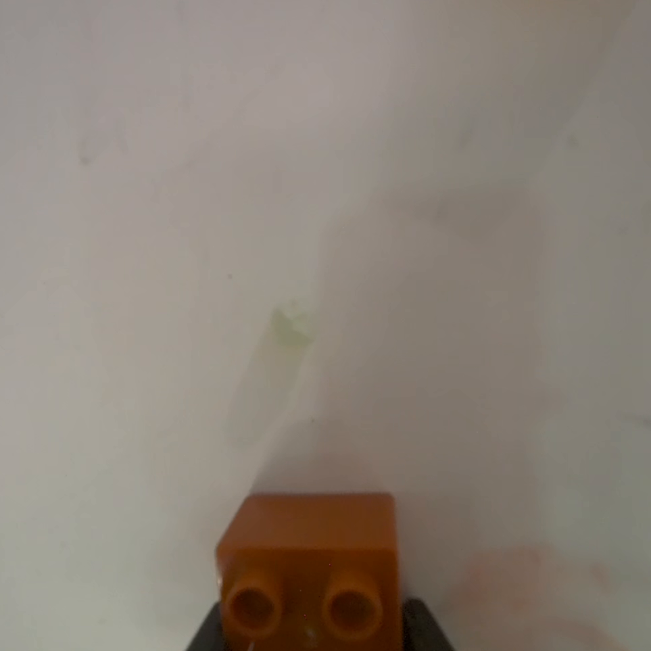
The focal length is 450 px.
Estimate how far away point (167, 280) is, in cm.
9.5
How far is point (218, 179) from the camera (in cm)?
9.0
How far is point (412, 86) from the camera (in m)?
0.08
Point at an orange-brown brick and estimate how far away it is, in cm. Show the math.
Location: (304, 549)
Opposite edges: (222, 614), (399, 609)
Size in the image = sqrt((399 - 222)^2 + (614 - 609)^2) = 177 px
True size ≈ 3.0 cm
Distance = focal length * true size / size in the image = 450 * 3.0 / 177 = 7.6 cm
